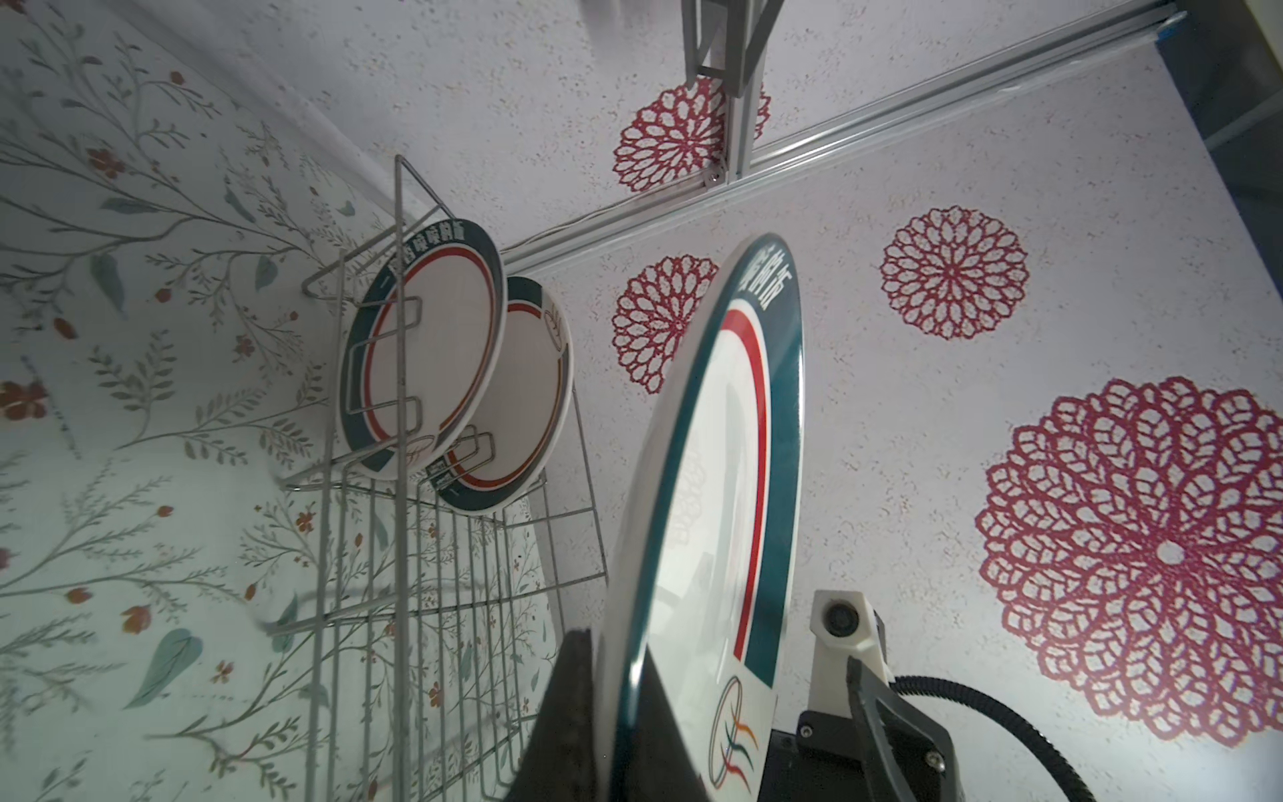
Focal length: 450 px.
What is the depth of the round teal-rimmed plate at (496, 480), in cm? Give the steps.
Real size ≈ 18.1 cm
Opposite edges: (468, 513), (555, 302)
Size in pixels = √((555 − 468)² + (513 − 302)²) = 228 px
Distance = focal length × real size / size in pixels = 450 × 18.1 / 228 = 35.7 cm
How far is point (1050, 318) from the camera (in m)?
0.56
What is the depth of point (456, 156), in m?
0.52
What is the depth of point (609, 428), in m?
0.70
